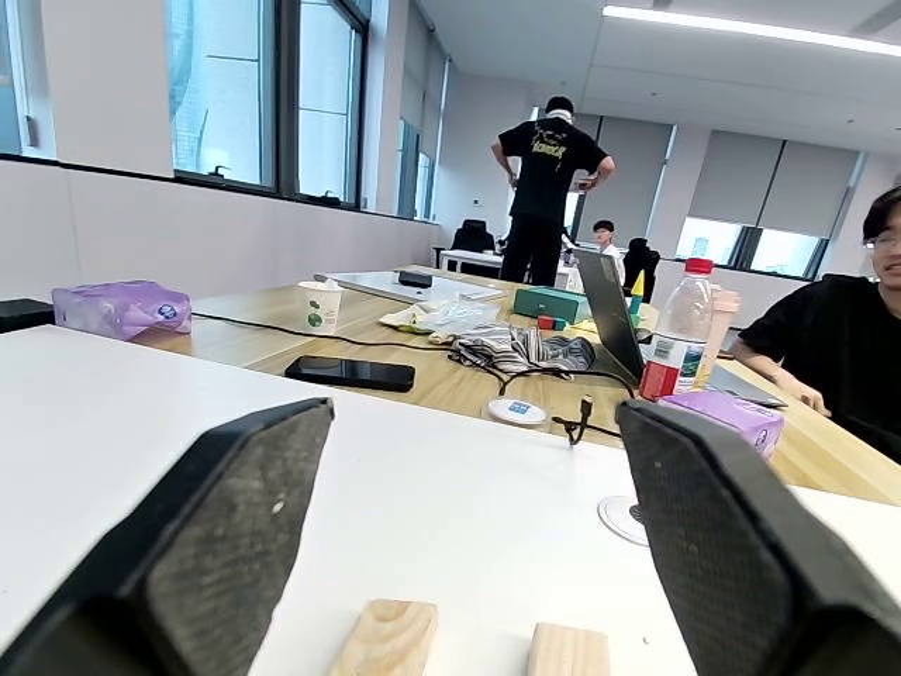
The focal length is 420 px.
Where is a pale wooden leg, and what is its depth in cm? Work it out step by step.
Location: (565, 651)
Endpoints: (531, 649), (607, 649)
Size in the image = 607 - 531 = 76 px
Actual size: about 3.7 cm
Distance from the camera = focal length * actual size / size in the image = 420 * 3.7 / 76 = 20.4 cm
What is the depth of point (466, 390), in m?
0.535
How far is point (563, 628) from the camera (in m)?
0.213
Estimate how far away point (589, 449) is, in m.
0.413
